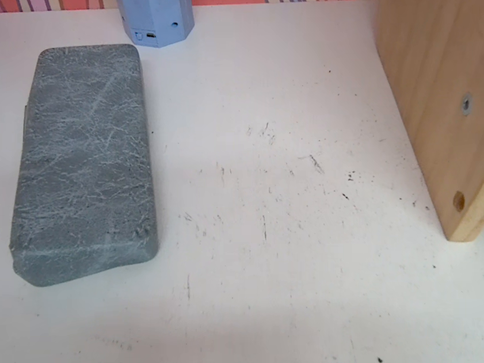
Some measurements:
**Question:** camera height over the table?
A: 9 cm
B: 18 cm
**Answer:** B: 18 cm

